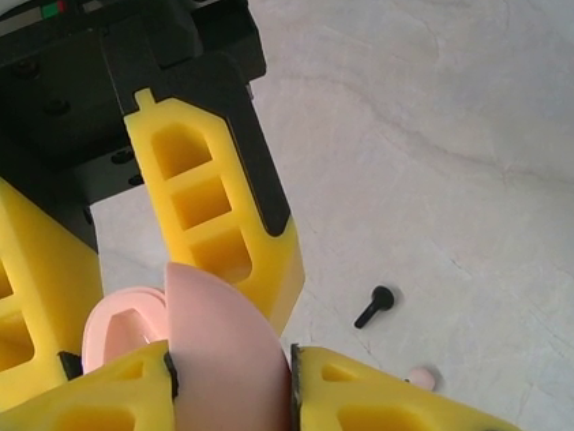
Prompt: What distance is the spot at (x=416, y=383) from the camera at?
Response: ~33.9 centimetres

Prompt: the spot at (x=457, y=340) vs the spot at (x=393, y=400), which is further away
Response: The spot at (x=457, y=340)

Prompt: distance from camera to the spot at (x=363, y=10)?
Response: ~49.4 centimetres

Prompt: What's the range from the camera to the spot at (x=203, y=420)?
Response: ~7.6 centimetres

